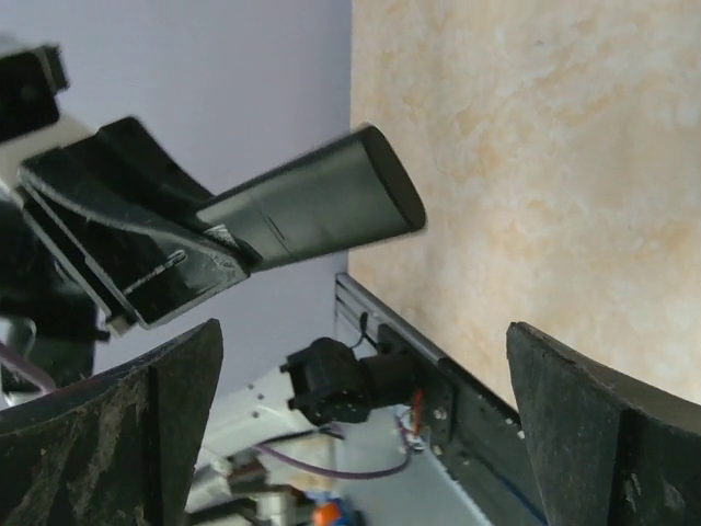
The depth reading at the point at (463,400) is 47.9 centimetres.
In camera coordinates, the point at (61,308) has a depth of 32.8 centimetres.
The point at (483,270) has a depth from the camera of 43.7 centimetres.
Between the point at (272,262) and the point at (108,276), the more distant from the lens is the point at (108,276).
